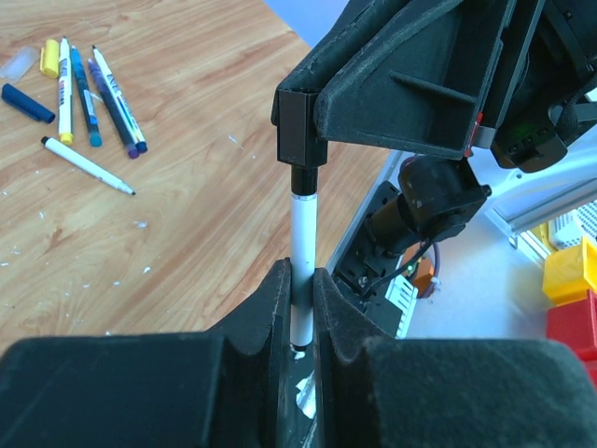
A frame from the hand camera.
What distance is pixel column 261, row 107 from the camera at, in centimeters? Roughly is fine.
Close to 48 centimeters.
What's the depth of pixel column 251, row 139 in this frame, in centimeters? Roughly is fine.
45 centimeters or so.
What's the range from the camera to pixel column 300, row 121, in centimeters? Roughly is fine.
I'd say 11 centimeters.
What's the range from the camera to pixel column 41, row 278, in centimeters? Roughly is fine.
Looks like 27 centimeters.
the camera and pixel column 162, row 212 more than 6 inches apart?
yes
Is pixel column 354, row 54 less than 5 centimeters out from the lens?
no
